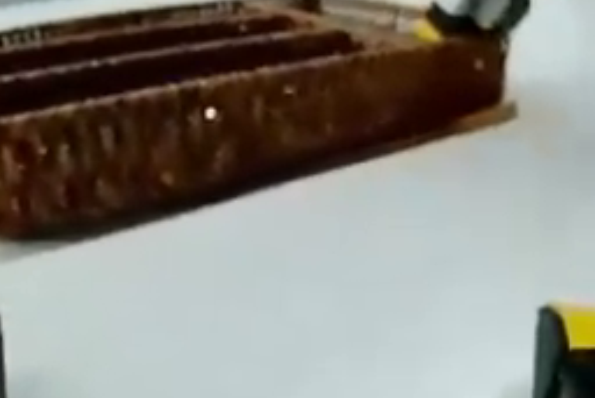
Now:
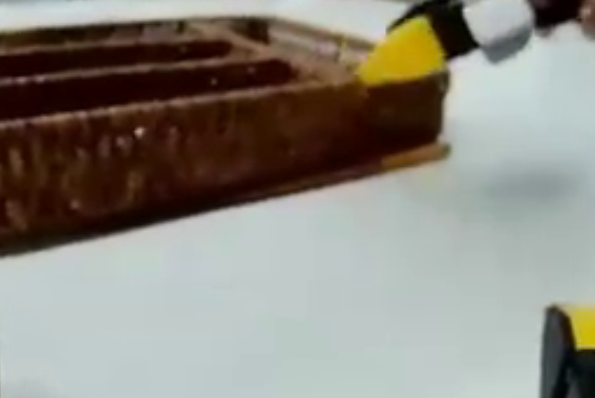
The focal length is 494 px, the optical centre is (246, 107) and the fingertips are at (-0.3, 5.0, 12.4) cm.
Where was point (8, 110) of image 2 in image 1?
[82, 93]
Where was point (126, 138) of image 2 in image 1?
[214, 110]
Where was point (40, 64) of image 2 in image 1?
[108, 47]
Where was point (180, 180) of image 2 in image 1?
[267, 149]
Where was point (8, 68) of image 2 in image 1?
[76, 53]
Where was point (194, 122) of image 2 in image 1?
[278, 90]
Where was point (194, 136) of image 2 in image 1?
[278, 105]
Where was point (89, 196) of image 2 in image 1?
[179, 170]
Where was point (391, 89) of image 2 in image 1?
[458, 51]
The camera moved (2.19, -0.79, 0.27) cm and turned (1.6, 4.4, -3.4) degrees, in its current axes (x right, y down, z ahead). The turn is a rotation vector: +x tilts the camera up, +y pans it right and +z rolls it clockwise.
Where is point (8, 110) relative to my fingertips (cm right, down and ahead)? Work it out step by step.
Match in image 1: (82, 93)
Lens distortion: too large to triangulate
Depth ≈ 25.0 cm
Right of the camera ≈ -13.2 cm
Down from the camera ≈ 0.2 cm
From the fingertips = (right, down, depth) - fingertips = (-13.2, 0.2, 25.0) - (-0.3, 5.0, 12.4) = (-12.9, -4.8, 12.6) cm
Between the fingers? no
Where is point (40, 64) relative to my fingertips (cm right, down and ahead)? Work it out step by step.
Match in image 1: (108, 47)
Lens distortion: too large to triangulate
Depth ≈ 33.2 cm
Right of the camera ≈ -14.8 cm
Down from the camera ≈ -3.1 cm
From the fingertips = (right, down, depth) - fingertips = (-14.8, -3.1, 33.2) - (-0.3, 5.0, 12.4) = (-14.5, -8.1, 20.8) cm
Between the fingers? no
